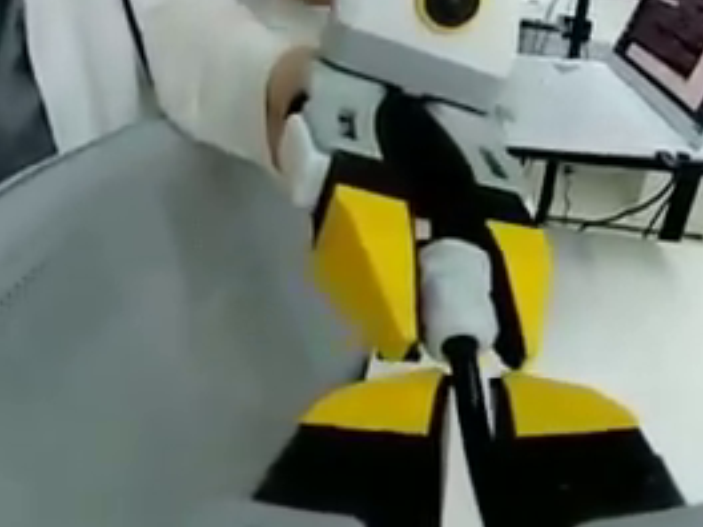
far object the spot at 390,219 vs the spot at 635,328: The spot at 635,328.
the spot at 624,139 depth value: 52.7 centimeters.
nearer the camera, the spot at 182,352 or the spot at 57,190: The spot at 57,190.
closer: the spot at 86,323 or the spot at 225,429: The spot at 86,323.
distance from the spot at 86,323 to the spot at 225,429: 11.7 centimeters.
